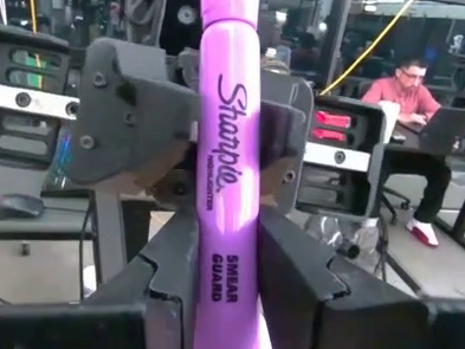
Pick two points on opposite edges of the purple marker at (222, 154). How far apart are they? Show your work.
Physical size ≈ 1.5 cm
Opposite edges: (198, 154), (259, 155)
Size in the image = √((259 - 198)² + (155 - 154)²) = 61 px
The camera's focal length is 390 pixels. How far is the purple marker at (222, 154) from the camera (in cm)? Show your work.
Distance from the camera = focal length × physical size / size in the image = 390 × 1.5 / 61 = 9.6 cm
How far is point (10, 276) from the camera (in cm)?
191.1
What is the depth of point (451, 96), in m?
3.735
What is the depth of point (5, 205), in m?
0.799
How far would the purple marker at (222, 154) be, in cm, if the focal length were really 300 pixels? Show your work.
Distance from the camera = focal length × physical size / size in the image = 300 × 1.5 / 61 = 7.4 cm
